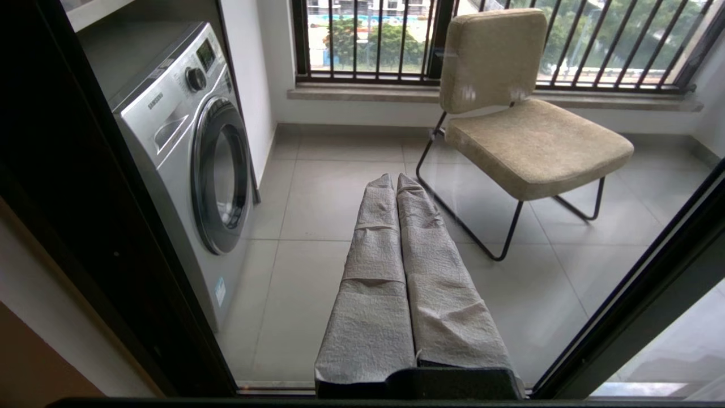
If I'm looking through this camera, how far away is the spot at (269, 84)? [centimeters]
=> 190.0 centimeters
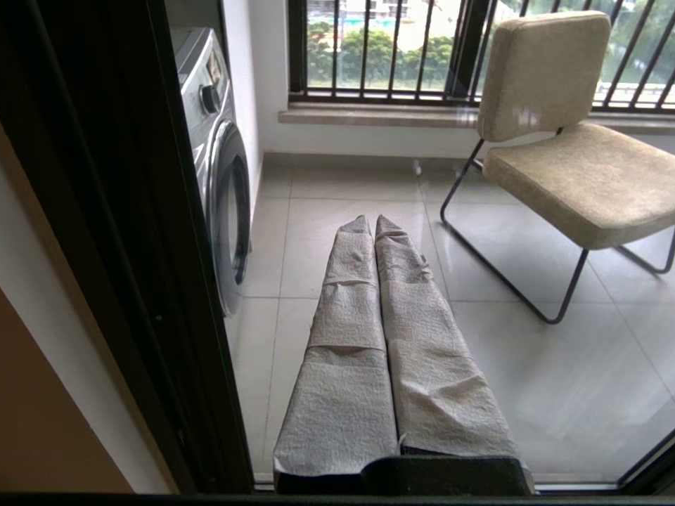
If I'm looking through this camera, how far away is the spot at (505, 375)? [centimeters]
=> 136.0 centimeters
